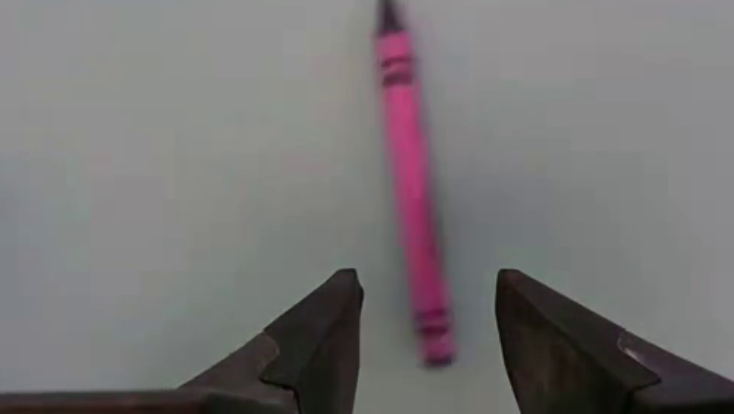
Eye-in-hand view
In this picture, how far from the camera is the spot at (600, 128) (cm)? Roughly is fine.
10 centimeters

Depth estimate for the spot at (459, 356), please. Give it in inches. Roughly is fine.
4 inches

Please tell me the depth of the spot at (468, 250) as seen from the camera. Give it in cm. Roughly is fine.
10 centimeters

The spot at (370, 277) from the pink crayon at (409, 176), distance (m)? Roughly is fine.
0.02 meters

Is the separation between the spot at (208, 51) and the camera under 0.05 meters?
nope

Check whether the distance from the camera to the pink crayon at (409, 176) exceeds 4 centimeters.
yep

